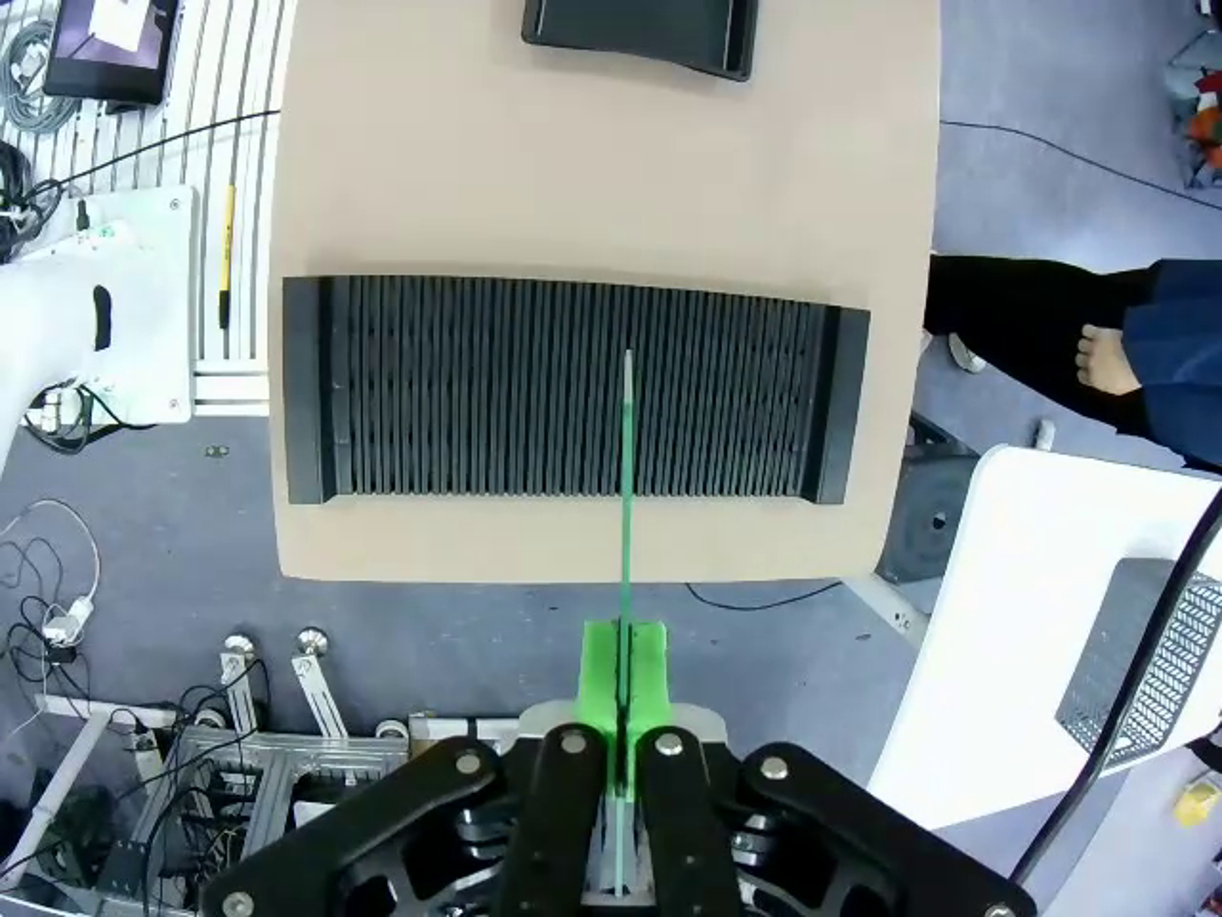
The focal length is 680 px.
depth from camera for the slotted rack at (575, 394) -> 21.7 inches
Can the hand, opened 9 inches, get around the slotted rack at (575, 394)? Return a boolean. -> true
